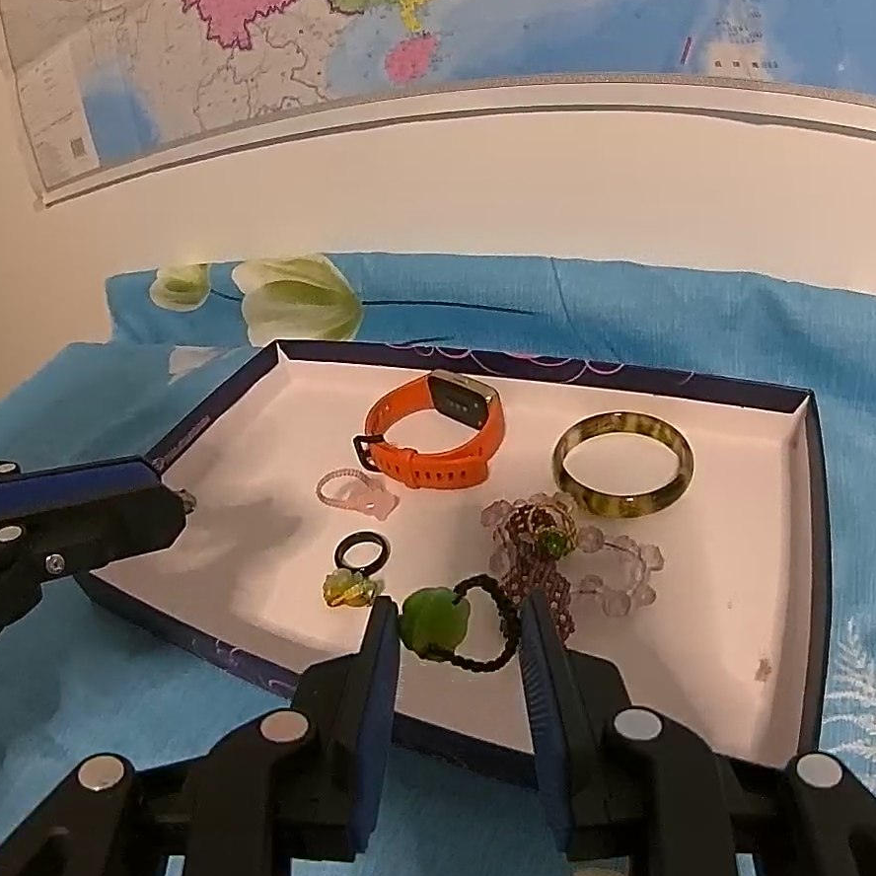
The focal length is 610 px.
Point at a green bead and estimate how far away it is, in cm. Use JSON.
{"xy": [432, 617], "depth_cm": 12.1}
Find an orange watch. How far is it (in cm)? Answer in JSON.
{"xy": [460, 399], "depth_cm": 29.4}
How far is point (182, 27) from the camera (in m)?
0.336
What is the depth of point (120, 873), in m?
0.053
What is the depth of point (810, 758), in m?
0.066
